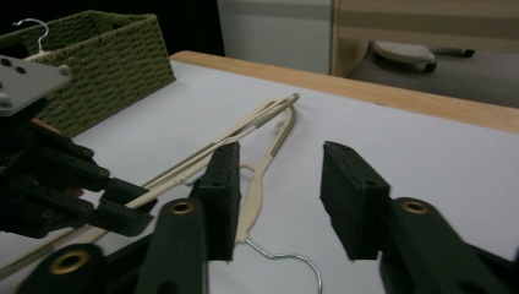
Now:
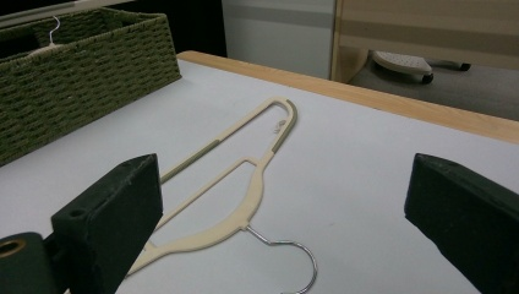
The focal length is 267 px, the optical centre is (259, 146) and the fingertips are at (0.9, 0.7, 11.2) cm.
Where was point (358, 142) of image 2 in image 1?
[361, 142]
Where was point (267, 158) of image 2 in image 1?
[266, 163]
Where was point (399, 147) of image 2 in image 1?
[404, 145]
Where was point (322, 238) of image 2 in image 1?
[326, 249]
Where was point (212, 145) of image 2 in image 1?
[208, 150]
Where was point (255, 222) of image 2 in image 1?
[254, 234]
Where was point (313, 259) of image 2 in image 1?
[317, 273]
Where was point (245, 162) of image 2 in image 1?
[243, 168]
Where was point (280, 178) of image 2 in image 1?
[280, 184]
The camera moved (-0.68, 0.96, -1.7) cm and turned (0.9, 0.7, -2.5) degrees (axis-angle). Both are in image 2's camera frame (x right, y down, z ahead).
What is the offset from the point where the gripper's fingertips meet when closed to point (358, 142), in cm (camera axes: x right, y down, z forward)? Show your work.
Match in image 1: (361, 142)
Lens distortion: small
With the camera's turn undone = (361, 142) rotated by (-0.9, -0.7, 2.5) degrees = (357, 151)
Parallax in y = 151 − 142 = 9 px, too small to triangulate
Estimated depth ≈ 33.9 cm
Right of the camera = (x − centre x) × depth / focal length = (358 − 259) × 33.9 / 267 = 12.6 cm
Down from the camera = (y − centre y) × depth / focal length = (142 − 146) × 33.9 / 267 = -0.5 cm
Offset = (right, down, depth) − fingertips = (12.6, -0.5, 33.9) − (0.9, 0.7, 11.2) = (11.7, -1.2, 22.7) cm
Between the fingers? no
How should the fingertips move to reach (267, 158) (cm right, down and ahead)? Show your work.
Match in image 1: (266, 163)
Lens distortion: small
With the camera's turn undone = (266, 163) rotated by (-0.9, -0.7, 2.5) degrees = (262, 167)
Parallax in y = 167 − 158 = 9 px, too small to triangulate
Estimated depth ≈ 32.8 cm
Right of the camera = (x − centre x) × depth / focal length = (267 − 259) × 32.8 / 267 = 1.0 cm
Down from the camera = (y − centre y) × depth / focal length = (158 − 146) × 32.8 / 267 = 1.5 cm
Offset = (right, down, depth) − fingertips = (1.0, 1.5, 32.8) − (0.9, 0.7, 11.2) = (0.1, 0.8, 21.6) cm
Between the fingers? no
